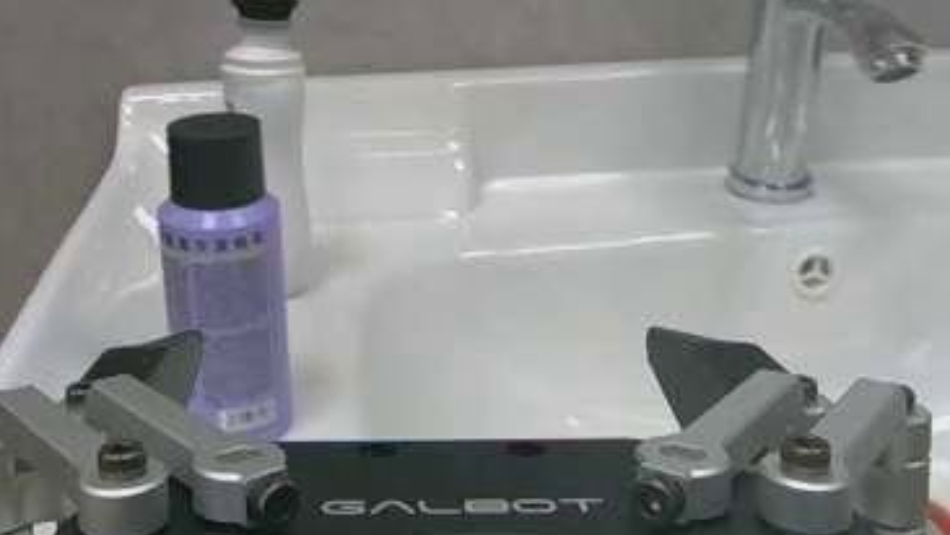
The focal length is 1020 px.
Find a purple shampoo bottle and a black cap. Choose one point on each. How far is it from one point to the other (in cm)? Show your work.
Purple shampoo bottle: pixel (219, 219), depth ≈ 35.5 cm
Black cap: pixel (211, 144), depth ≈ 34.8 cm
Offset in the image plane ≈ 2.6 cm
Depth offset = 35.5 - 34.8 = 0.7 cm
Distance = √(offset in the image plane² + depth offset²) = √(2.6² + 0.7²) = 2.7 cm
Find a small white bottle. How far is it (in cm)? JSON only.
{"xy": [263, 76], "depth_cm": 46.0}
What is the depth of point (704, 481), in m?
0.130
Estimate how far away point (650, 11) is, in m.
0.646
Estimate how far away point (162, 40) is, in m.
0.633
